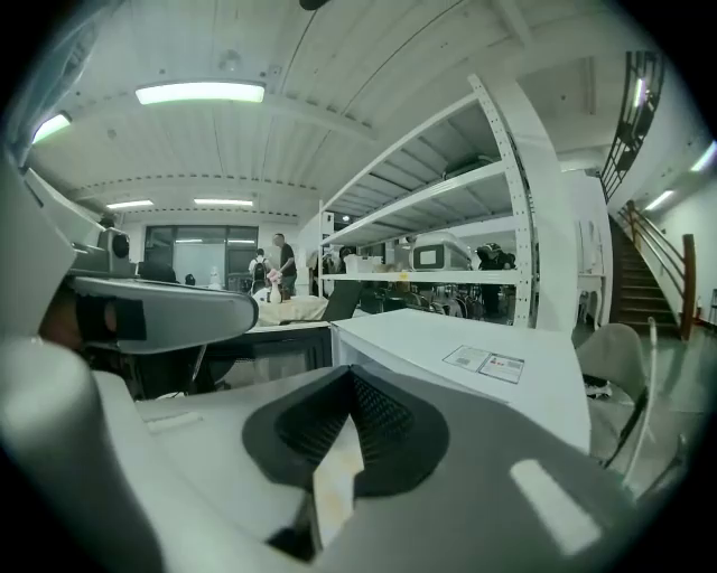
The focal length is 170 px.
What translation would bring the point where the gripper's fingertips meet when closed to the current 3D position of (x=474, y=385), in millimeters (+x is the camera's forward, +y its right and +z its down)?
(23, 123, 46)

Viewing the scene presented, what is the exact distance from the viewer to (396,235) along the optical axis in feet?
5.501

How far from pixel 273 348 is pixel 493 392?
1.210ft

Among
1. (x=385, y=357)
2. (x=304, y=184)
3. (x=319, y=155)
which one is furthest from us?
(x=304, y=184)

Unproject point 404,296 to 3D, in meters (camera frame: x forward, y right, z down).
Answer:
(1.231, 0.372, 0.091)

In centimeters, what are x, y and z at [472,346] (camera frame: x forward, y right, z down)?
(21.9, 17.8, 9.5)

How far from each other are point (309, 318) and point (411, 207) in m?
1.284

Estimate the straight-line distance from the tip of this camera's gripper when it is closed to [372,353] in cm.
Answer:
16.9

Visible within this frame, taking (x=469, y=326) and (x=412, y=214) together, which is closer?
(x=469, y=326)

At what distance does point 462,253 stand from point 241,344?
107.6cm

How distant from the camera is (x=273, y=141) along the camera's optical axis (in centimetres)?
177.5

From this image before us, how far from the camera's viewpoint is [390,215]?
1044 mm

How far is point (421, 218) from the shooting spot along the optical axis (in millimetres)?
1172

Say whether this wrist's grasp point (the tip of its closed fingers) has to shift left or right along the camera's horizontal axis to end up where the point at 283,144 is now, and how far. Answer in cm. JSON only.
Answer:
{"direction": "left", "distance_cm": 98.8}

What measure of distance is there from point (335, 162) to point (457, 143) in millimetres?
2170

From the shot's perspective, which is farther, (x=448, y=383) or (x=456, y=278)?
(x=456, y=278)

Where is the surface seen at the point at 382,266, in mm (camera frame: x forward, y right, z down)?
(1690, 277, -172)

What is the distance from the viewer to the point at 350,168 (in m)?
2.381

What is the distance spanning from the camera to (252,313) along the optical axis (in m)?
0.082

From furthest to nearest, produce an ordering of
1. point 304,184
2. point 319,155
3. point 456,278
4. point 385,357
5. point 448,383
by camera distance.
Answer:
point 304,184
point 319,155
point 456,278
point 385,357
point 448,383

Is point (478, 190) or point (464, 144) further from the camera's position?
point (464, 144)

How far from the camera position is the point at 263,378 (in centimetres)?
32.6

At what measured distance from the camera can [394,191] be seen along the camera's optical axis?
1536mm

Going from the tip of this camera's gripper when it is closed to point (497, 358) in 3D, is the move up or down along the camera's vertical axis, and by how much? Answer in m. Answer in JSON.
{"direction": "down", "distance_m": 0.045}

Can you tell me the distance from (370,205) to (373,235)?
0.471m

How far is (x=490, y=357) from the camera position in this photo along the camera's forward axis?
178mm

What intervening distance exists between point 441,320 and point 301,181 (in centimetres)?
351.7
